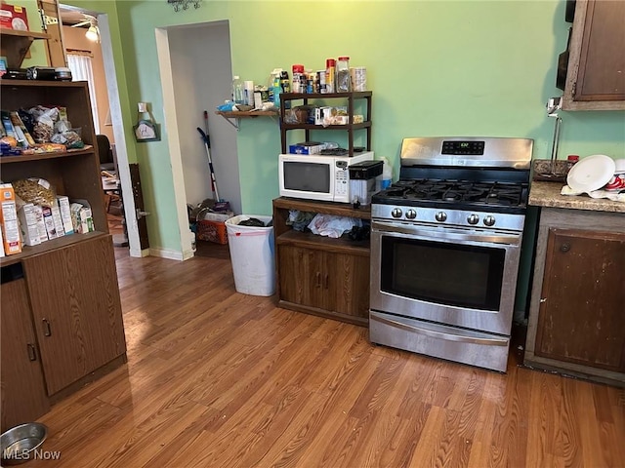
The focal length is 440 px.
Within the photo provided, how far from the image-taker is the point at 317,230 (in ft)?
9.93

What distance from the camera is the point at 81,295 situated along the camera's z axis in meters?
2.20

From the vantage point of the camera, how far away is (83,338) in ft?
7.33

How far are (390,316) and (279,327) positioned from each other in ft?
2.50

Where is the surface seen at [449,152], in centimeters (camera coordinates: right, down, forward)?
(86, -51, 273)

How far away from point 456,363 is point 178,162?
2.93 metres

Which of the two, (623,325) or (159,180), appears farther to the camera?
(159,180)

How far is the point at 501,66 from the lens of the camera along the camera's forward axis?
2.54m

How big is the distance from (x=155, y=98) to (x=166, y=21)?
640 mm

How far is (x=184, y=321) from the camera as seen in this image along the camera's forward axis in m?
2.98

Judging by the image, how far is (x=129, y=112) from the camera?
13.0 feet

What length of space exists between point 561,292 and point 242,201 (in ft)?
8.15

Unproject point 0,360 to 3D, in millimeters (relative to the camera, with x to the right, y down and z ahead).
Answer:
(-1331, 539, 1857)

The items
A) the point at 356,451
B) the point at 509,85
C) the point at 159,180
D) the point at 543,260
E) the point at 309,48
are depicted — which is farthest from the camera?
the point at 159,180

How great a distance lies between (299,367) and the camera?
2.44m

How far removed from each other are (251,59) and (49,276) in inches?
84.0

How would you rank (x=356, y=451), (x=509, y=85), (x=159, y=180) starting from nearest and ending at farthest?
(x=356, y=451) < (x=509, y=85) < (x=159, y=180)

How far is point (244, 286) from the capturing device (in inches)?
132

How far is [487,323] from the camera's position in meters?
2.29

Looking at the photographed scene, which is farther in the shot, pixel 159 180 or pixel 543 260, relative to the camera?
pixel 159 180

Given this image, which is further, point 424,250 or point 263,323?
point 263,323

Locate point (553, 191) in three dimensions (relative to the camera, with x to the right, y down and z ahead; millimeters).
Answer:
(1248, -220, 2258)

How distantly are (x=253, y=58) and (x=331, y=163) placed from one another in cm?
122
